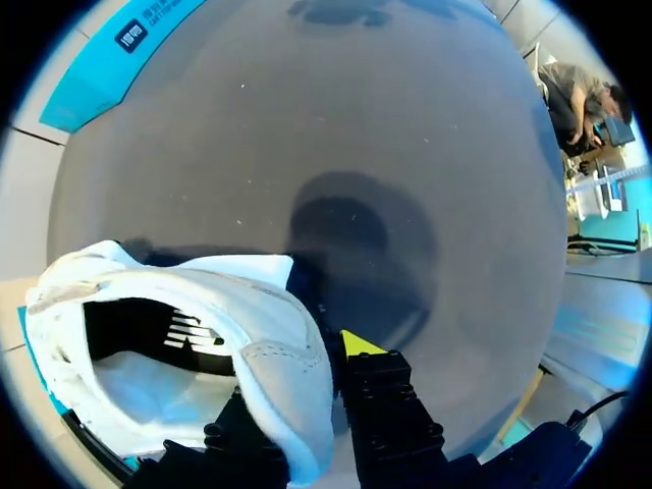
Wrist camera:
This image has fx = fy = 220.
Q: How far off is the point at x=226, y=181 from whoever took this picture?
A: The point at x=226, y=181 sits about 5.8 inches away.
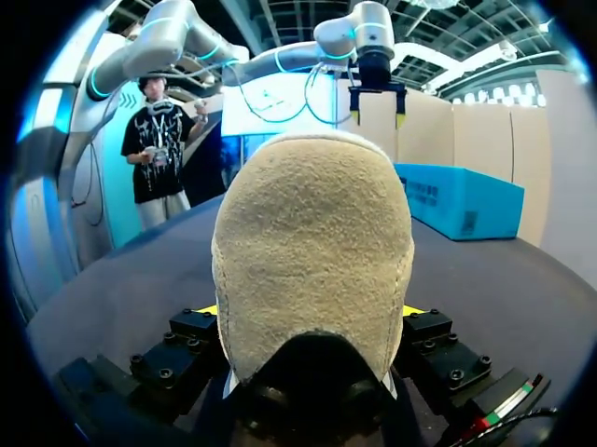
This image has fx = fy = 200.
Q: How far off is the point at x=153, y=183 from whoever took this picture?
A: The point at x=153, y=183 sits about 33.2 inches away.
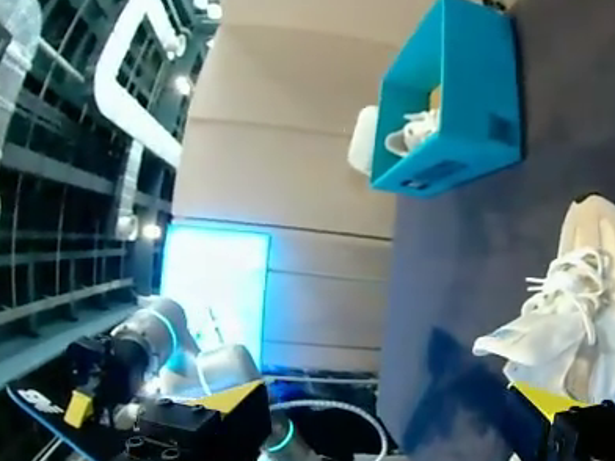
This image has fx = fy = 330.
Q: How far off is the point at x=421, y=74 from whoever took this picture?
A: The point at x=421, y=74 sits about 27.6 inches away.
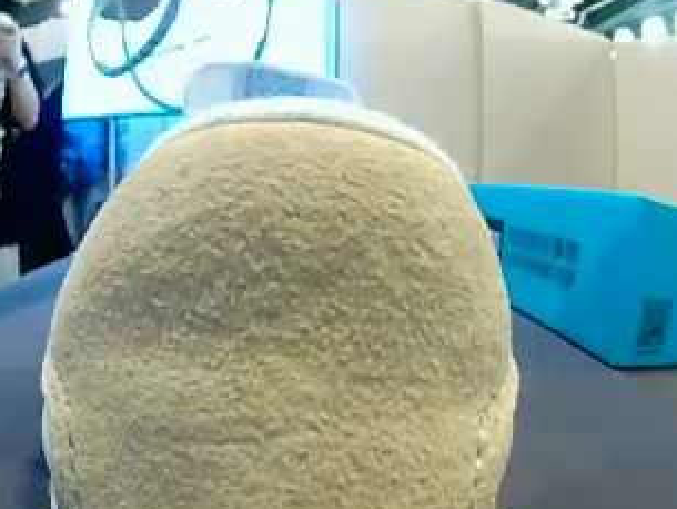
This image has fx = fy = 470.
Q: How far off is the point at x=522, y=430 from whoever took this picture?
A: The point at x=522, y=430 sits about 9.1 inches away.
